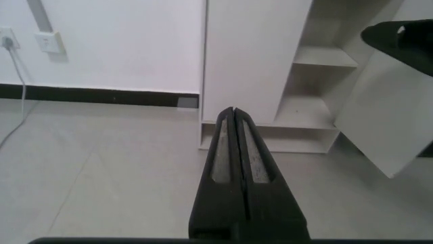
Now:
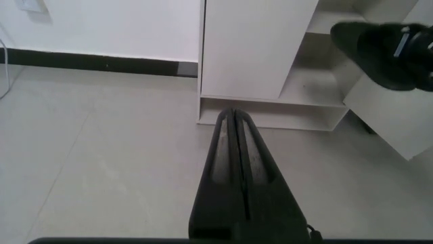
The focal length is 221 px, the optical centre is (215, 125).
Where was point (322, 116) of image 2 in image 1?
[316, 140]
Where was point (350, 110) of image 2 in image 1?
[340, 133]
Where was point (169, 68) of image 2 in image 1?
[171, 100]
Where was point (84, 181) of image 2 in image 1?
[90, 205]
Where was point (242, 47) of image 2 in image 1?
[238, 77]
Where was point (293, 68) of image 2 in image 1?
[285, 95]
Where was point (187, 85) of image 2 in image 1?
[188, 115]
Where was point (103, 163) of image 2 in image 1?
[109, 187]
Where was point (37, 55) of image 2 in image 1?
[51, 91]
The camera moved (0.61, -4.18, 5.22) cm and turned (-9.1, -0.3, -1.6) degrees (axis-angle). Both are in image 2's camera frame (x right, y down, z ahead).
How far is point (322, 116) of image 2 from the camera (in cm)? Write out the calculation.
In image 1: (316, 140)
Lens distortion: small
With the camera's turn undone = (316, 140) rotated by (9.1, 0.3, 1.6) degrees = (318, 108)
Shift in y = 108 - 116 = -8 px, too small to triangulate
Estimated depth ≈ 91.9 cm
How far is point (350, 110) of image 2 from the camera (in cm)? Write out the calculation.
In image 1: (340, 133)
Lens distortion: small
With the camera's turn undone = (340, 133) rotated by (9.1, 0.3, 1.6) degrees = (342, 101)
Shift in y = 101 - 110 = -9 px, too small to triangulate
Estimated depth ≈ 97.4 cm
